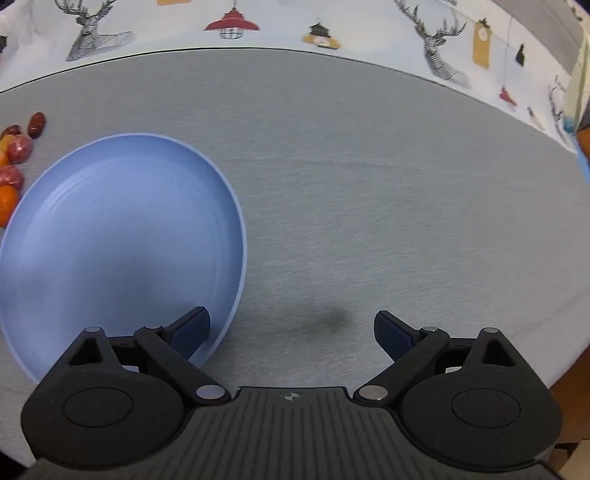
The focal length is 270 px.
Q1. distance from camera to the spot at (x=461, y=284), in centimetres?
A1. About 22.3 cm.

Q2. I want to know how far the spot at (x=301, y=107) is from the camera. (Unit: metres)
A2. Around 0.271 m.

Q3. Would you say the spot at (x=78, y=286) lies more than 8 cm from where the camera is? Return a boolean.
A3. true

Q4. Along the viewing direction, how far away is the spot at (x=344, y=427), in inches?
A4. Depth: 1.8 in.

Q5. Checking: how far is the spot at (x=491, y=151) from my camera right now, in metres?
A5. Depth: 0.332 m.

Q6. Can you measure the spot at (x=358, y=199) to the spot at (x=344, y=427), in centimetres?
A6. I'd say 21.1 cm.

